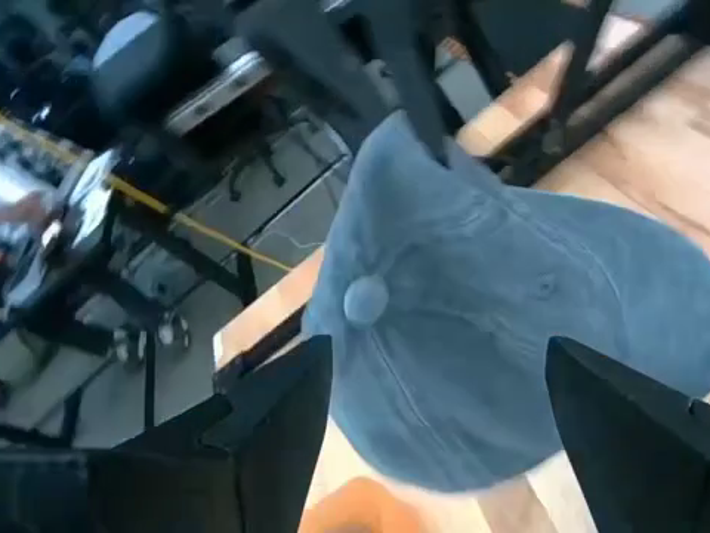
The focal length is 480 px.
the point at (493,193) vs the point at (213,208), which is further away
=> The point at (213,208) is further.
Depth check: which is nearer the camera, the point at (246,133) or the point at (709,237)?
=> The closer one is the point at (246,133).
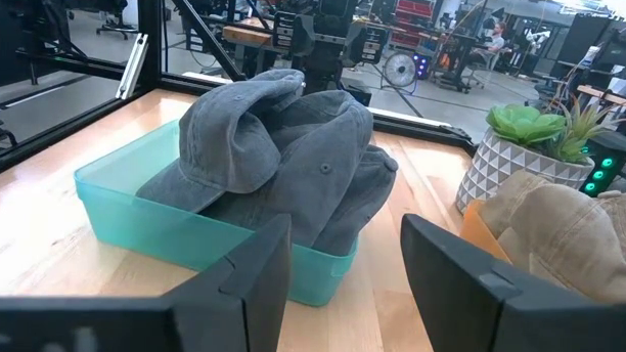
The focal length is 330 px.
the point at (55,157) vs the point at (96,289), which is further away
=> The point at (55,157) is further.
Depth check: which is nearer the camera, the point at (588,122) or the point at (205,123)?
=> The closer one is the point at (205,123).
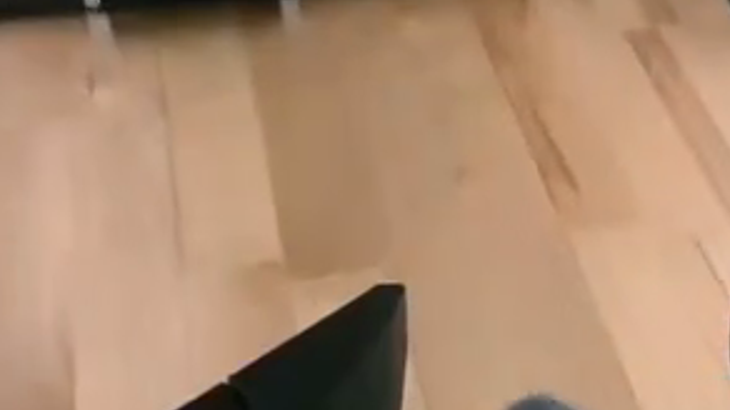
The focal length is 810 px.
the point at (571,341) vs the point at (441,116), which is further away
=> The point at (441,116) is further.
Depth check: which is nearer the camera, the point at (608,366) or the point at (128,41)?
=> The closer one is the point at (608,366).
